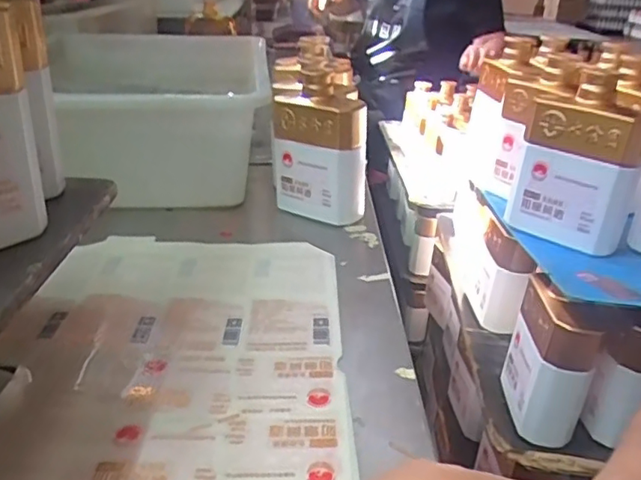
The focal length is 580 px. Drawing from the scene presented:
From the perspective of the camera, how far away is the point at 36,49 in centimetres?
37.3

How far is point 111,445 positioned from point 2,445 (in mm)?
66

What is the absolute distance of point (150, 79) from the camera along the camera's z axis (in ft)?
3.752

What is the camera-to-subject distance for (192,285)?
552mm

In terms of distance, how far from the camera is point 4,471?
13.76 inches

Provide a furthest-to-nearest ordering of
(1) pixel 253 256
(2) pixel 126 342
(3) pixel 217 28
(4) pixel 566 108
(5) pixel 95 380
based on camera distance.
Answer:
(3) pixel 217 28, (1) pixel 253 256, (4) pixel 566 108, (2) pixel 126 342, (5) pixel 95 380

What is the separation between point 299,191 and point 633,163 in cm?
34.3

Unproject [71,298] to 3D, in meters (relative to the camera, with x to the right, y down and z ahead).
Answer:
(-0.221, 0.052, 0.517)

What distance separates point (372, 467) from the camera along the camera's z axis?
0.363 m

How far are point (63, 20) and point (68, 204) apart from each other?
693mm

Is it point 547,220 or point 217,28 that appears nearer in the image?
point 547,220

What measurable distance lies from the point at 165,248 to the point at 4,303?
1.026 feet

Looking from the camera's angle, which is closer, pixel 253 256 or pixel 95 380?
pixel 95 380

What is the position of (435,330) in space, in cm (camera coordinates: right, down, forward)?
(23.1, 18.1, 116.7)

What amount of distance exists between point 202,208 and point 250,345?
11.12 inches

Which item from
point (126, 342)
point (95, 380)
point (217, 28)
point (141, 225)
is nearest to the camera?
point (95, 380)

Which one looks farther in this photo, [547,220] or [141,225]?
[141,225]

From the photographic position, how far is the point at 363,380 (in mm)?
433

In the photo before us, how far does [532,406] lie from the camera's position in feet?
1.816

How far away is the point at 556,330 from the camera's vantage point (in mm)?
521

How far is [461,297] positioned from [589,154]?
0.346m

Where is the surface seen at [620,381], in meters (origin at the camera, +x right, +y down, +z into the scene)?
(0.281, 0.133, 0.546)

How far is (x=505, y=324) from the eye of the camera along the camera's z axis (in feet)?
2.416
